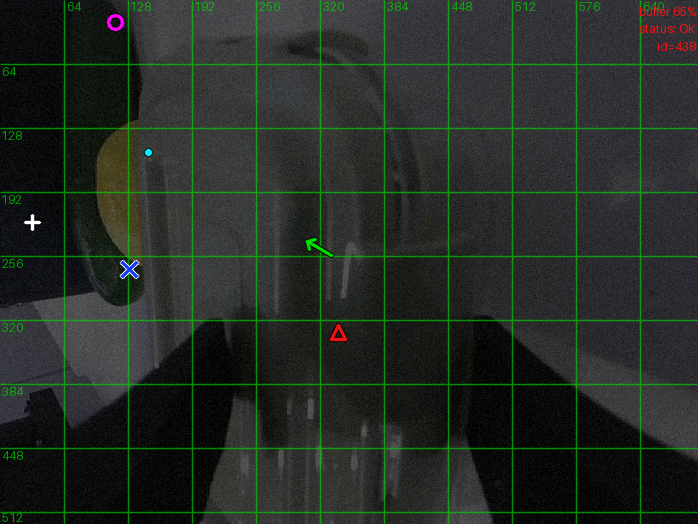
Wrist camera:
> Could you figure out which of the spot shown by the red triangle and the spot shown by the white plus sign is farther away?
the spot shown by the white plus sign
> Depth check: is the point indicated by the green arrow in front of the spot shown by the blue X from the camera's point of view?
yes
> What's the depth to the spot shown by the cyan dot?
0.14 meters
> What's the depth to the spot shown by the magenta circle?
0.29 meters
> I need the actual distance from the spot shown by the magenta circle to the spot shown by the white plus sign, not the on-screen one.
0.13 meters
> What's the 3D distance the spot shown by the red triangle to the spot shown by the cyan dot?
0.08 meters
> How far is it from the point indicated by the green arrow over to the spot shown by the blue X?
0.25 meters
